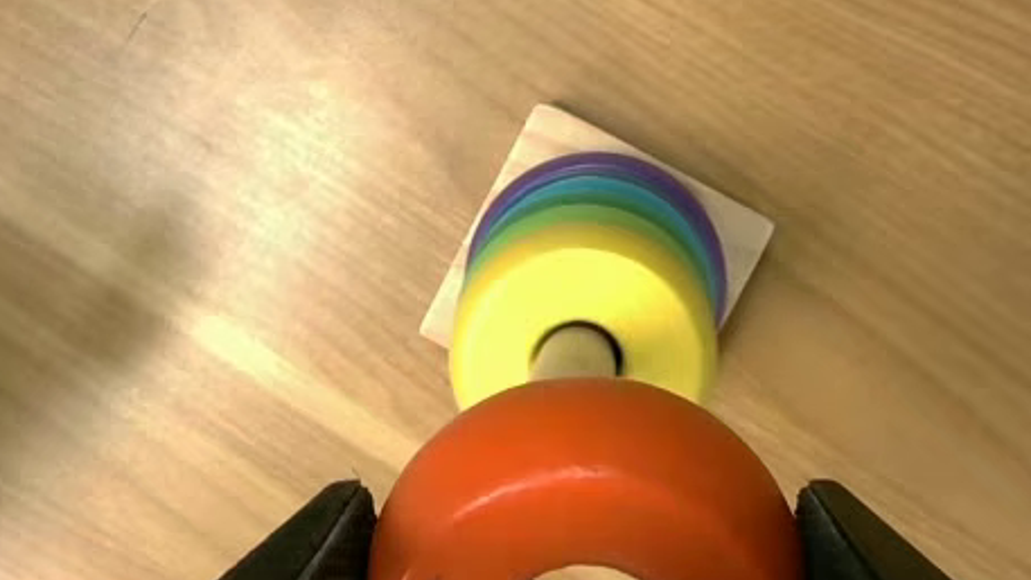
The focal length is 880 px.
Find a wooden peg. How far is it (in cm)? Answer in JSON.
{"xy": [576, 348], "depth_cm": 15.1}
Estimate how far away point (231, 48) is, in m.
0.292
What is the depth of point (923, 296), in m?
0.291
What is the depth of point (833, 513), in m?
0.083
